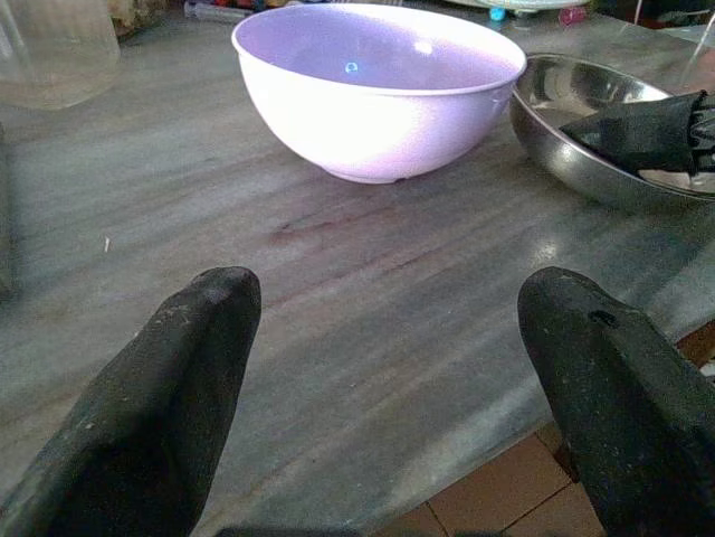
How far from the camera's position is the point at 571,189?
0.807ft

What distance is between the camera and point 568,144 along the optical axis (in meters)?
0.219

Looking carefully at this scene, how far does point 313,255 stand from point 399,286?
39mm

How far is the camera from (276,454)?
128 millimetres

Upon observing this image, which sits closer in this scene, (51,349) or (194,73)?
(51,349)

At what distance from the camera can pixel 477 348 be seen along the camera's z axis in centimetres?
16.1

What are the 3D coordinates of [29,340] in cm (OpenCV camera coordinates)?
(-11.0, 2.4, 14.9)

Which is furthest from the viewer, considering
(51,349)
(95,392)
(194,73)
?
(194,73)

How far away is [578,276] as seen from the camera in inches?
3.68

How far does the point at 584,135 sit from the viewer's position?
233 mm

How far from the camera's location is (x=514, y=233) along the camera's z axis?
8.41 inches

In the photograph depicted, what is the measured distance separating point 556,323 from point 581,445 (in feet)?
0.071

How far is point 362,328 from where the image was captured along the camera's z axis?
0.164m

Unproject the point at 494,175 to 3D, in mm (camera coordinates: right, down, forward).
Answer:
(74, -51, 252)

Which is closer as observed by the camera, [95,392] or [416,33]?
[95,392]

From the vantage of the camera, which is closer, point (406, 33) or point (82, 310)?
point (82, 310)

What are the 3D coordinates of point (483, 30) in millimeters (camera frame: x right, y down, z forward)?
(66, -128, 243)

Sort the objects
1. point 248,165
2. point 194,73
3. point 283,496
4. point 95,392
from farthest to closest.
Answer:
1. point 194,73
2. point 248,165
3. point 283,496
4. point 95,392

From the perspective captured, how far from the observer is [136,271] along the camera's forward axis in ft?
0.579

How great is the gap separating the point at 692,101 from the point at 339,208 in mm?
164

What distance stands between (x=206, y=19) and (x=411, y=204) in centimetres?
33.9

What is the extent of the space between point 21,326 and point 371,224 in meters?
0.139

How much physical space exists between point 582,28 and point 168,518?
0.635m
